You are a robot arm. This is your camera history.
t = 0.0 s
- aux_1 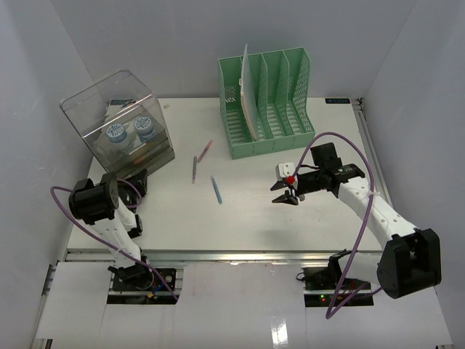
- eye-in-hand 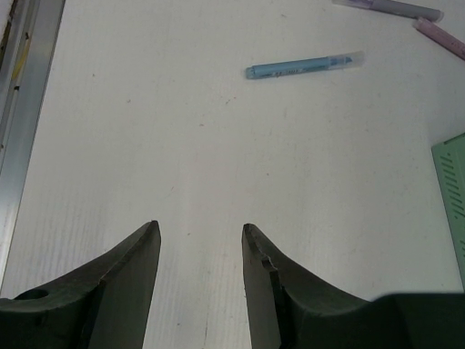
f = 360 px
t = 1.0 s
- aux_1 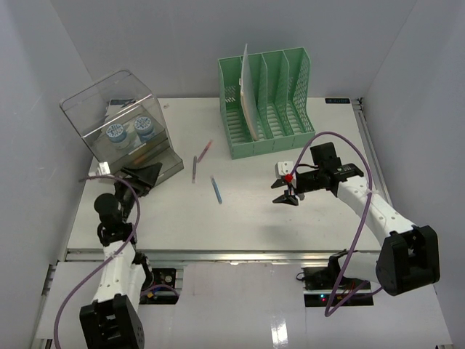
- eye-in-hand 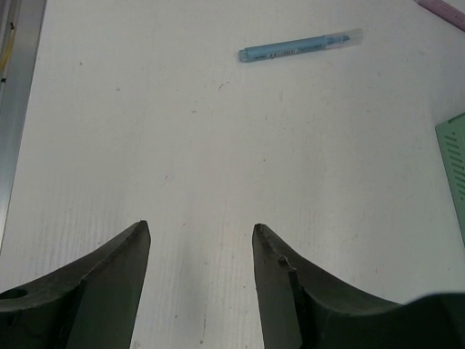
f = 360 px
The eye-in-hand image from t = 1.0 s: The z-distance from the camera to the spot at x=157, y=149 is twenty-nine centimetres.
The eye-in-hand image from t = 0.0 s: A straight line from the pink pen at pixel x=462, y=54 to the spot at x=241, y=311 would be thirty-five centimetres long.
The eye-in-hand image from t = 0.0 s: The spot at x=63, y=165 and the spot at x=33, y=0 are sixteen centimetres apart.
